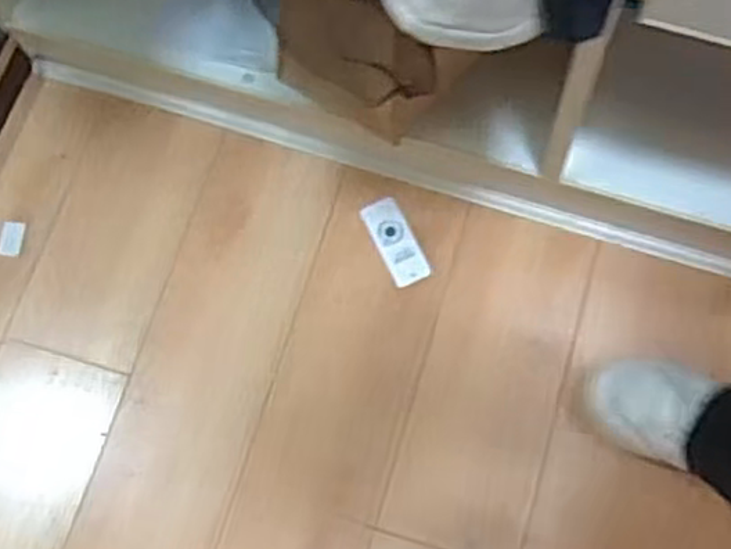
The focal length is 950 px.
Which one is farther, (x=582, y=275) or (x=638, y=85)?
(x=582, y=275)

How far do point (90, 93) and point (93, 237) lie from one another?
168 millimetres

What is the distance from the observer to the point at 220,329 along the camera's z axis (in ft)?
3.30

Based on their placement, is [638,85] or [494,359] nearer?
[638,85]

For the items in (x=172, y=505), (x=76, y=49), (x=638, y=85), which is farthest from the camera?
(x=76, y=49)

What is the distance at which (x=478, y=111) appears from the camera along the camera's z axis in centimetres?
91.1

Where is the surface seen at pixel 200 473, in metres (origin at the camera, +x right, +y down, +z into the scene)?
(-0.166, 0.200, 0.970)

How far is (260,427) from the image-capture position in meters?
0.99

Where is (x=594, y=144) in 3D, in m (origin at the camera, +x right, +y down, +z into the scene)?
(0.221, -0.125, 0.908)

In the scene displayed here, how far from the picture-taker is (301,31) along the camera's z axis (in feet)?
2.44

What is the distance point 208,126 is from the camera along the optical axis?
3.516 ft

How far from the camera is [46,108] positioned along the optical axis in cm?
107.1

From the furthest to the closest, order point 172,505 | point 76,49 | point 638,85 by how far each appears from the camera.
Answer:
point 76,49
point 172,505
point 638,85

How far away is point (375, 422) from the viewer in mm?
1008

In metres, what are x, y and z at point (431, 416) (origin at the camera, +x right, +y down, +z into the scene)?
(0.070, 0.150, 1.013)

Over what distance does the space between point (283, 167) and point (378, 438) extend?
1.024ft

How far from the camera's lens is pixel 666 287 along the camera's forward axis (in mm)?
1034

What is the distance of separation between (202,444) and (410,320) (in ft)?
0.82

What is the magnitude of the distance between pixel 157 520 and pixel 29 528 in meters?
0.13

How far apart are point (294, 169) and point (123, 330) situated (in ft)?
0.82

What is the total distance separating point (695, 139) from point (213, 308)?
0.51 meters

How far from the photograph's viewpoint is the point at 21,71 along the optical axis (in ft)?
3.59
